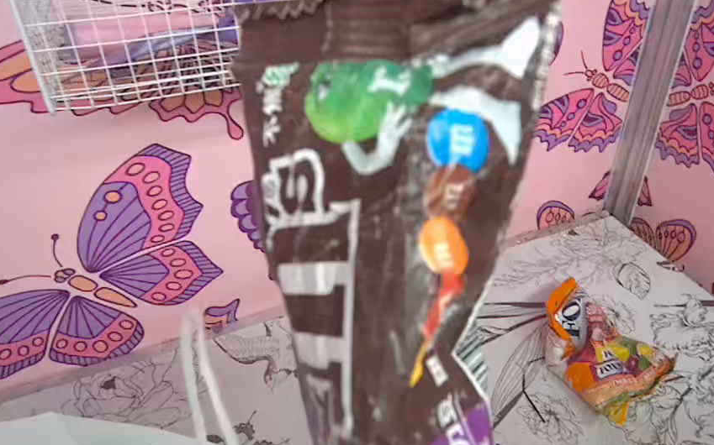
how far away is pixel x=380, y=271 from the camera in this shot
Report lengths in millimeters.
74 mm
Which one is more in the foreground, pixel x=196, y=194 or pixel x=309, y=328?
pixel x=309, y=328
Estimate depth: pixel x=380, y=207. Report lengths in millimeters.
74 mm
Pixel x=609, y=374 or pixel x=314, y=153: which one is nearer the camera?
pixel x=314, y=153
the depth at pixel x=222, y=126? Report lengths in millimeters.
579 mm
